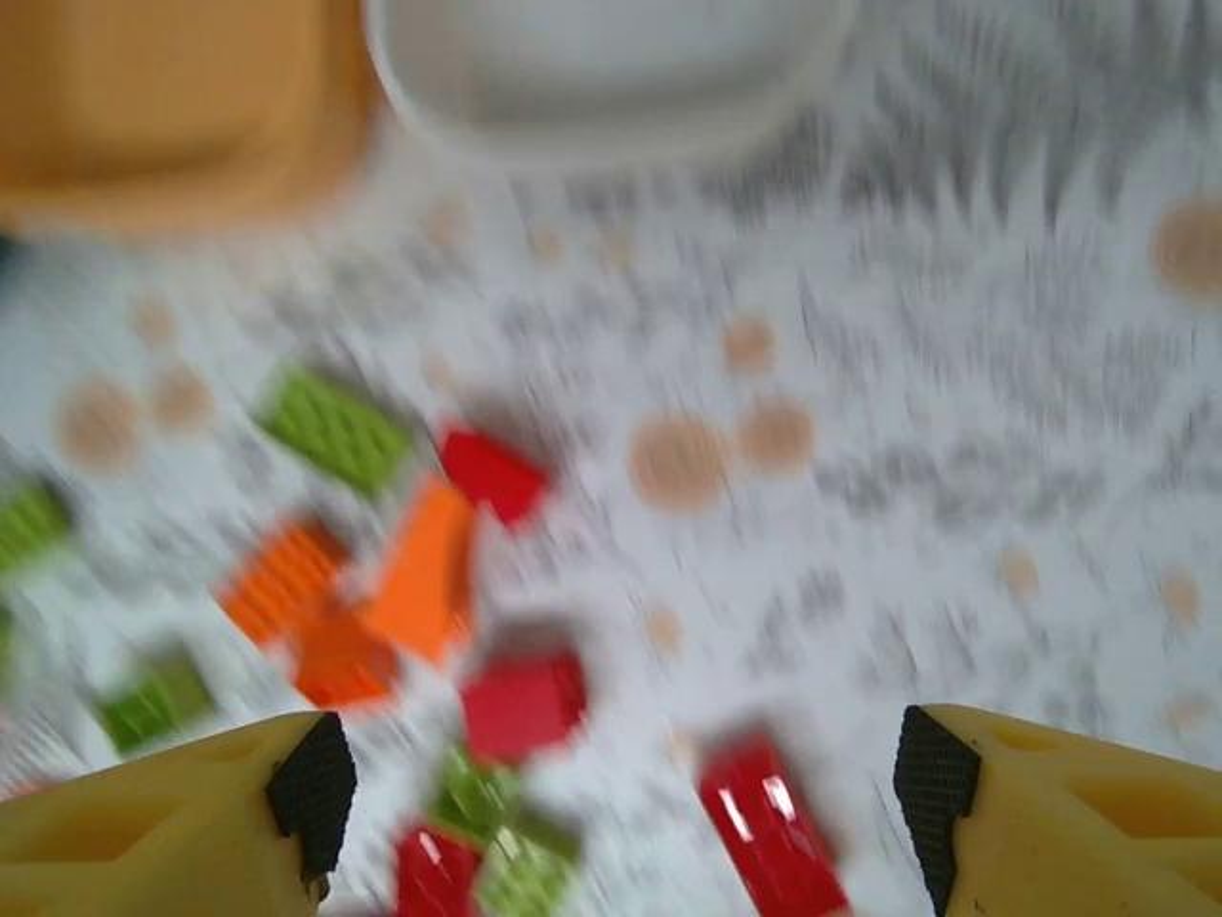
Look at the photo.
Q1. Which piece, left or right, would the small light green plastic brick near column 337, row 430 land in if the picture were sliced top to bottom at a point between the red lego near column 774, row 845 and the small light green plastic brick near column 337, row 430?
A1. Left.

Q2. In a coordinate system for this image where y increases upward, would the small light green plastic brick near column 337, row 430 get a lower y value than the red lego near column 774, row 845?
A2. No.

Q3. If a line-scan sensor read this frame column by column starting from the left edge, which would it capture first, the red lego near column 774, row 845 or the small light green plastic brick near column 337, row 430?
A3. The small light green plastic brick.

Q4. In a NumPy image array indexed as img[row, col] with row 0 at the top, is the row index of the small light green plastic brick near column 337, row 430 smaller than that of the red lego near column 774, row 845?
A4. Yes.

